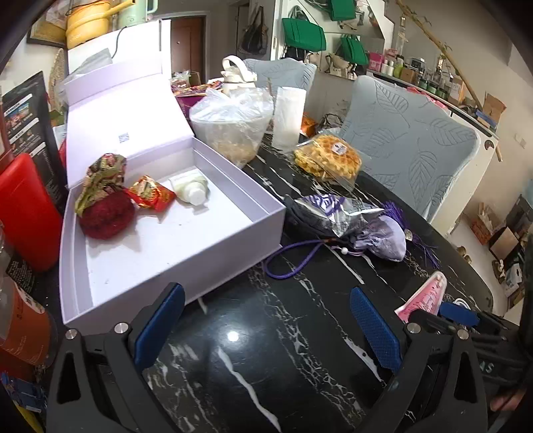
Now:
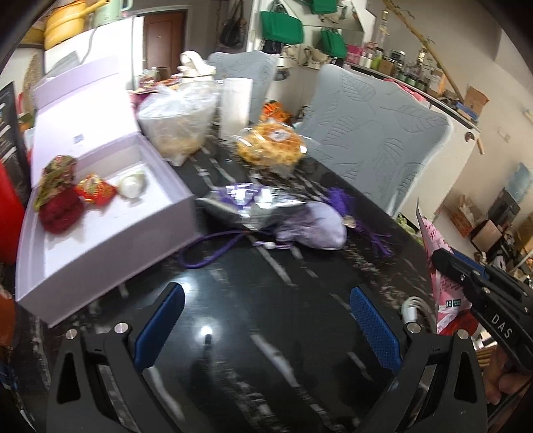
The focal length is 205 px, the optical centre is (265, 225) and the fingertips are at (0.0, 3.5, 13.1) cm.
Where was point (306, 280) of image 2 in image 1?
[381, 288]
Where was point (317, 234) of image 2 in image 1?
[387, 246]
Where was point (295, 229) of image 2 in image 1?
[369, 240]
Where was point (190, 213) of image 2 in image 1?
[281, 223]
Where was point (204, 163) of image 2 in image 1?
[262, 172]
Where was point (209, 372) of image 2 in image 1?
[310, 378]
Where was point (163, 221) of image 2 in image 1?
[258, 231]
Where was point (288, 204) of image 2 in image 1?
[370, 211]
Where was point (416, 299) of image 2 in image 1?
[460, 301]
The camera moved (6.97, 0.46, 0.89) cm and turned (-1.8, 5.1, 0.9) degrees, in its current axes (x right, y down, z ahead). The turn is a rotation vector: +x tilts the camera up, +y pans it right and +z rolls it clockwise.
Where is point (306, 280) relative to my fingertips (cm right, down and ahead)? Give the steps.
Match in image 1: (381, 288)
Lens distortion: too large to triangulate
Depth ≈ 19.8 cm
Right of the camera ≈ 4.1 cm
Down from the camera ≈ 5.6 cm
From the fingertips = (right, down, depth) - fingertips = (4.1, 5.6, 19.8) - (0.0, 3.5, 13.1) = (4.1, 2.1, 6.7) cm
Between the fingers? no
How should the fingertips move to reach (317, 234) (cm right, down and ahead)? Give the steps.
Match in image 1: (387, 246)
Lens distortion: too large to triangulate
Depth ≈ 20.7 cm
Right of the camera = (x - centre x) · depth / focal length = (317 - 265) · 20.7 / 205 = 5.3 cm
Down from the camera = (y - centre y) · depth / focal length = (234 - 225) · 20.7 / 205 = 0.9 cm
From the fingertips = (right, down, depth) - fingertips = (5.3, 0.9, 20.7) - (0.0, 3.5, 13.1) = (5.3, -2.6, 7.6) cm
Between the fingers? no
